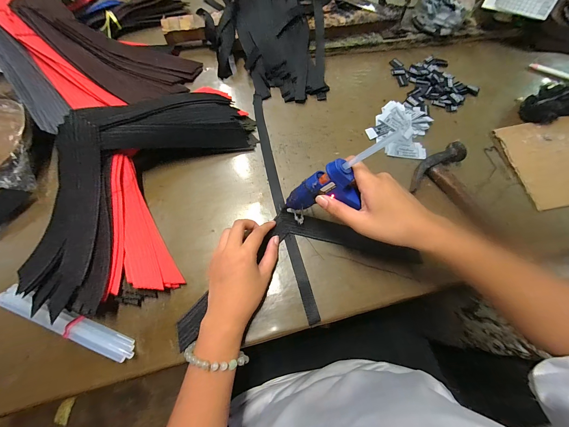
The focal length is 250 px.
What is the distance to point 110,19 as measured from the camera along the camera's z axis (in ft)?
1.488

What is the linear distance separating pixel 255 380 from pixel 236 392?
0.115 ft

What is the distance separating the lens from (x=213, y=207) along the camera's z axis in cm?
37.2

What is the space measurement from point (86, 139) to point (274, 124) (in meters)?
0.265

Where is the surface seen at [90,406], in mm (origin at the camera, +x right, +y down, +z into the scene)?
(-647, 642, 824)

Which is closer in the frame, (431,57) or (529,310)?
(529,310)

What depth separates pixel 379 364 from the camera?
393 millimetres

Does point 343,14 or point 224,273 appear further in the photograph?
point 343,14

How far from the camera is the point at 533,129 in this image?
435mm

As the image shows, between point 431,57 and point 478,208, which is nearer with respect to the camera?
point 478,208

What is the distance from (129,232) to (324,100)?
1.248 ft

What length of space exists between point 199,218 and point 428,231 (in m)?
0.296

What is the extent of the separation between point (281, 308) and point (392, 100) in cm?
39.1

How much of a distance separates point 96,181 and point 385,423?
41.2cm

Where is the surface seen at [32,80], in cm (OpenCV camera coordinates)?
(-34.8, -18.3, 34.2)

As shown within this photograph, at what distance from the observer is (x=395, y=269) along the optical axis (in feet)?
1.147

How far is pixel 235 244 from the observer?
0.991 ft

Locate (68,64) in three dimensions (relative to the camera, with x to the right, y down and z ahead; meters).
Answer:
(-0.305, -0.212, 0.351)

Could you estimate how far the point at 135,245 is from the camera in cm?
32.6

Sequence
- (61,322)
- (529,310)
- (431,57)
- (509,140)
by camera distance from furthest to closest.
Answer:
(431,57) → (509,140) → (61,322) → (529,310)

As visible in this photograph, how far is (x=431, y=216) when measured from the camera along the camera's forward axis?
0.847ft

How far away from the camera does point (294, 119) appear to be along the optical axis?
43.2 centimetres

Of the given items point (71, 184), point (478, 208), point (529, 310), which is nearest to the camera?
point (529, 310)
